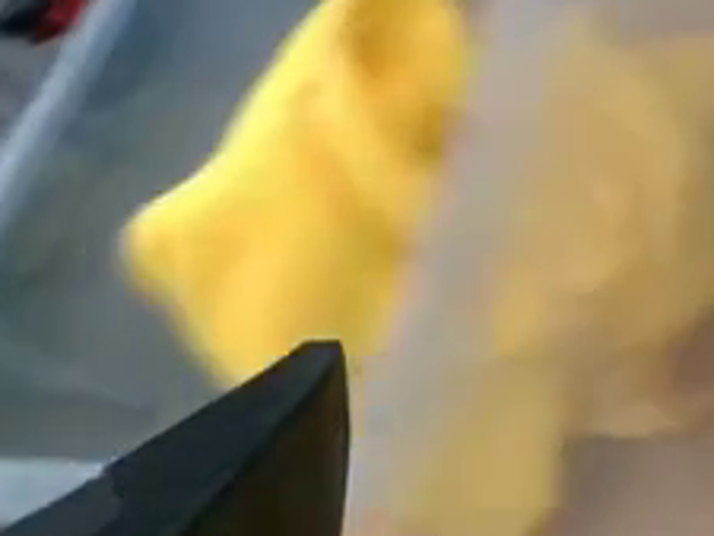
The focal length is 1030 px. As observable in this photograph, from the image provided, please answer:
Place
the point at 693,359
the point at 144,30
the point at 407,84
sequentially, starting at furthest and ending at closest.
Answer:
the point at 144,30 → the point at 693,359 → the point at 407,84

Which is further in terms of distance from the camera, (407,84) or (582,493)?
(582,493)

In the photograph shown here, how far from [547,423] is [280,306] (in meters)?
0.077

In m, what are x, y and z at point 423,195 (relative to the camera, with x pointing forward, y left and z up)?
(0.233, -0.016, 0.017)

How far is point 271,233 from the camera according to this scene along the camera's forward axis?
0.250 m

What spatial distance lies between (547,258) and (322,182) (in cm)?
6.0

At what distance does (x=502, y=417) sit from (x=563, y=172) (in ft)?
0.219

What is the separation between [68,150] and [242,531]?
9.88 inches

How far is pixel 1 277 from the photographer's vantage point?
0.291 m

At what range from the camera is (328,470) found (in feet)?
0.318

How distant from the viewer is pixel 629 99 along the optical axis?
0.940 ft

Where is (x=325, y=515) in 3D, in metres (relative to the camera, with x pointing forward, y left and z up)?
(0.096, 0.003, -0.023)

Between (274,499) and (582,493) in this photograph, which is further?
(582,493)

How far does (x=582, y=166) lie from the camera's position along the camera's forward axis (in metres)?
0.273

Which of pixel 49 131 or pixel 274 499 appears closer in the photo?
pixel 274 499

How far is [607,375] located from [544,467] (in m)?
0.030

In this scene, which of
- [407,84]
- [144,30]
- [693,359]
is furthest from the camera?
[144,30]

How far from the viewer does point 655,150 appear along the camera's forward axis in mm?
274

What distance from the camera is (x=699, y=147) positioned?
279mm

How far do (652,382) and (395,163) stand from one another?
0.104m

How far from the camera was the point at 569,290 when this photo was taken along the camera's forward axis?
25.5 cm

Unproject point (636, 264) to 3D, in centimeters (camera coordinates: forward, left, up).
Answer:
(26.1, -7.3, 0.1)

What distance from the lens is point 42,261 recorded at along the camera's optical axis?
300mm
